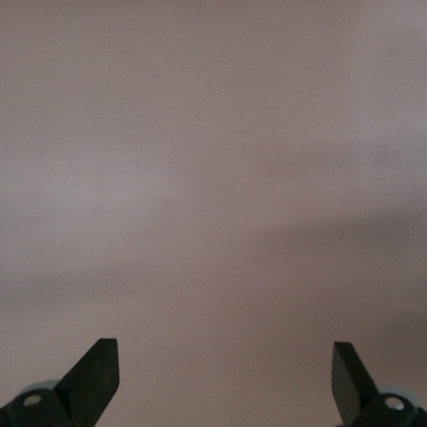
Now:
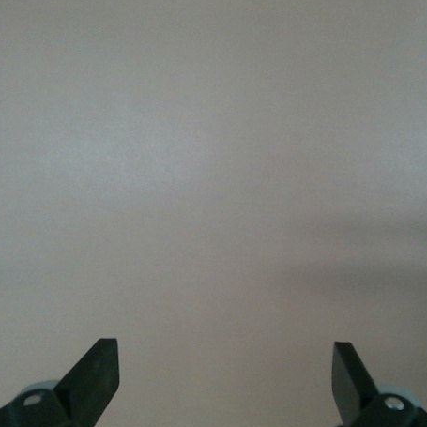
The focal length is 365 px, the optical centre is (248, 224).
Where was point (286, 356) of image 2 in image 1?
out of view
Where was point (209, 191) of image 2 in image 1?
[108, 326]
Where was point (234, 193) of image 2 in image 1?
[141, 324]
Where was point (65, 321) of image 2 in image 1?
out of view
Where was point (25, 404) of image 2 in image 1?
on the gripper
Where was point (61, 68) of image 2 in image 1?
out of view
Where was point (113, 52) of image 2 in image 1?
out of view
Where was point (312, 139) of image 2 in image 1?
[235, 238]
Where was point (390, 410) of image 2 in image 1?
on the gripper
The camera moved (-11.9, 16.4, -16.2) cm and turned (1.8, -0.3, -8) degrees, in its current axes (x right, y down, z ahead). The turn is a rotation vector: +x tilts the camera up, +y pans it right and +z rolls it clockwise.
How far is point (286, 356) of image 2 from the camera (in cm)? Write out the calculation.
Match in image 1: out of view, so can't triangulate
Depth by eye ≈ 61.9 cm
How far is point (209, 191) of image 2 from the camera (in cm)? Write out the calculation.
Match in image 1: (108, 326)
Lens distortion: small
Corrected for the turn = (108, 326) rotated by (-1.8, 0.3, 8) degrees = (95, 318)
Parallax in y = 318 − 191 = 127 px
Pixels from centre = 318 − 224 = 94 px
Depth = (focal length × move down − pixels from centre × move ahead) / parallax = (365 × 16.4 − 94 × (-16.2)) / 127 = (5986 − (-1522.8)) / 127 = 7508.8 / 127 = 59.1 cm
